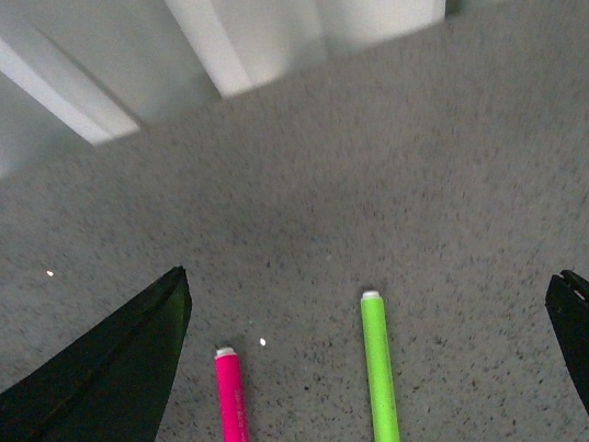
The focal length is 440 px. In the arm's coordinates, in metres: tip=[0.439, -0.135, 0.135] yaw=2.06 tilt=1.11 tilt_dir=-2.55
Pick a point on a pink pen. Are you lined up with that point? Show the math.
Pink pen: at (238, 426)
Spot straight below the gripper: (404, 402)
Error right in the image ≈ -0.108 m
Error up in the image ≈ -0.014 m
Image right, in the arm's axes = (cos(yaw), sin(yaw)) = (cos(2.06), sin(2.06)) = (-0.470, 0.883)
Image up, in the arm's axes = (-sin(yaw), cos(yaw)) = (-0.883, -0.470)
Move = error right · image right + error up · image up = -0.108 · (-0.470, 0.883) + (-0.014) · (-0.883, -0.470) = (0.063, -0.089) m
Goal = tip + move = (0.439, -0.135) + (0.063, -0.089) = (0.502, -0.224) m
Length of the move = √(0.063² + (-0.089)²) = 0.109 m
Lined up (within 0.02 m)? 0.109 ≥ 0.02, so no
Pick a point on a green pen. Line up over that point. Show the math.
Green pen: at (382, 392)
Spot straight below the gripper: (404, 402)
Error right in the image ≈ -0.013 m
Error up in the image ≈ 0.005 m
Image right, in the arm's axes = (cos(yaw), sin(yaw)) = (cos(2.06), sin(2.06)) = (-0.470, 0.883)
Image up, in the arm's axes = (-sin(yaw), cos(yaw)) = (-0.883, -0.470)
Move = error right · image right + error up · image up = -0.013 · (-0.470, 0.883) + 0.005 · (-0.883, -0.470) = (0.002, -0.014) m
Goal = tip + move = (0.439, -0.135) + (0.002, -0.014) = (0.441, -0.149) m
Length of the move = √(0.002² + (-0.014)²) = 0.014 m
Lined up to begin with (within 0.02 m)? 0.014 < 0.02, so yes
